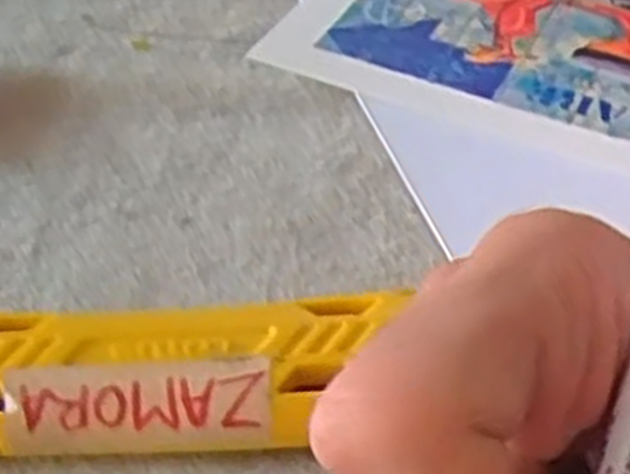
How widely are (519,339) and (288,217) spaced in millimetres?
138

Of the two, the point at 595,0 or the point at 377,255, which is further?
the point at 595,0

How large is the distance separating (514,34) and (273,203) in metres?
0.105

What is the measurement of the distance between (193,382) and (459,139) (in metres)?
0.117

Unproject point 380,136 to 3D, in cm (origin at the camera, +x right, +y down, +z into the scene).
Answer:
(1.8, -2.7, 29.2)

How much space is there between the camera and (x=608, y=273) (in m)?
0.146

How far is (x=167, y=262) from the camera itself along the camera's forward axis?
25.5cm

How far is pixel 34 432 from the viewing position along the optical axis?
0.206 m

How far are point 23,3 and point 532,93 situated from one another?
6.14 inches

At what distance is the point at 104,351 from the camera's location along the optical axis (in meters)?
0.214

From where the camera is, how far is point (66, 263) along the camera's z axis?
10.02 inches

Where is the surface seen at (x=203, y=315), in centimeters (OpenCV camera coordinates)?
(-2.3, 1.6, 22.4)

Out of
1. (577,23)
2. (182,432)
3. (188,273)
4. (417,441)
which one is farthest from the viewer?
(577,23)

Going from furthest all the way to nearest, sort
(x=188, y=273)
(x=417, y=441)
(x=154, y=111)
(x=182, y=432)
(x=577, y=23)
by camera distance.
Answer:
(x=577, y=23), (x=154, y=111), (x=188, y=273), (x=182, y=432), (x=417, y=441)

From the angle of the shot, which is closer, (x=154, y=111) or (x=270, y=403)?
(x=270, y=403)

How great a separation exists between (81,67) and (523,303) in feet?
0.677

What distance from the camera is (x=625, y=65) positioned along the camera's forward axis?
31.3cm

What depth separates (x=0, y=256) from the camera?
255mm

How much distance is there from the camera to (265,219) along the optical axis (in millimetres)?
266

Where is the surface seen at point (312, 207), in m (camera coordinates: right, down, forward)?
(0.000, -0.007, 0.270)

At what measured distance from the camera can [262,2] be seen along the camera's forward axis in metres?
0.341

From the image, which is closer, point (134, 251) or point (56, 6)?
point (134, 251)
